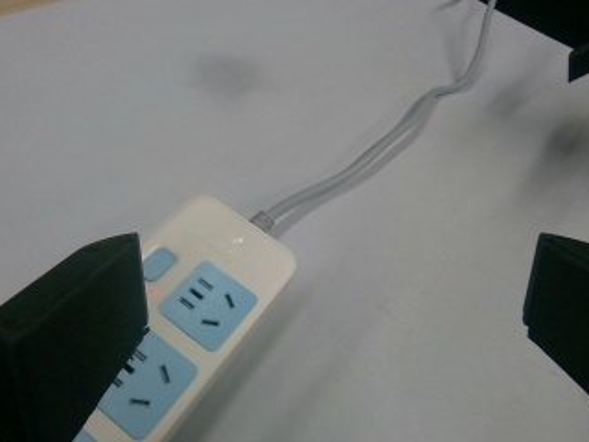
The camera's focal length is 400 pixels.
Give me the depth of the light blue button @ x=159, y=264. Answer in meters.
0.196 m

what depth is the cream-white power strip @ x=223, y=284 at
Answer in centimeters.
19.6 cm

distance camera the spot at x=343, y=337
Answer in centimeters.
22.1 cm

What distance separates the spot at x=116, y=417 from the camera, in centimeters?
15.5 cm

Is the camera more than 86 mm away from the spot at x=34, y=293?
no

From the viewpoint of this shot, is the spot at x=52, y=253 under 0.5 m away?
yes

